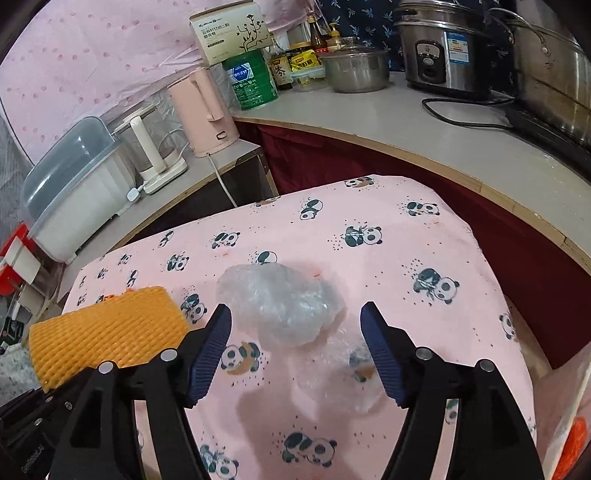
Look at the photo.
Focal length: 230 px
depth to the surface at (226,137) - 58.9 centimeters
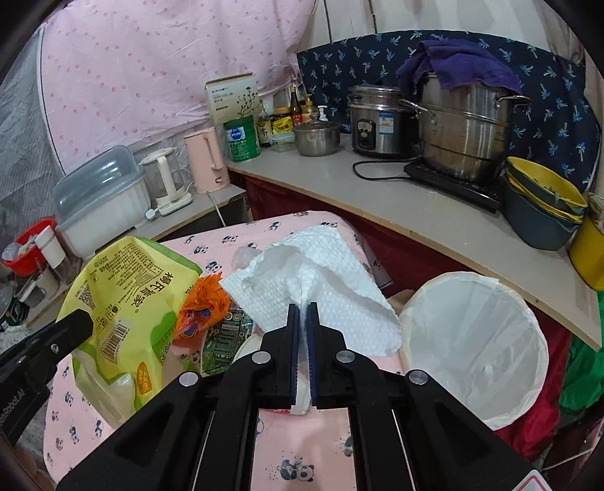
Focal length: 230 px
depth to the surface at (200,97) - 80.0 centimeters
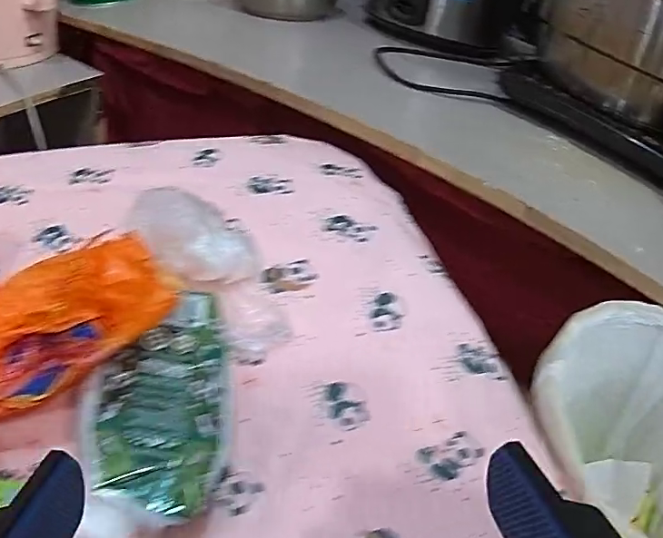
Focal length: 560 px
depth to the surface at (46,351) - 25.1 centimeters
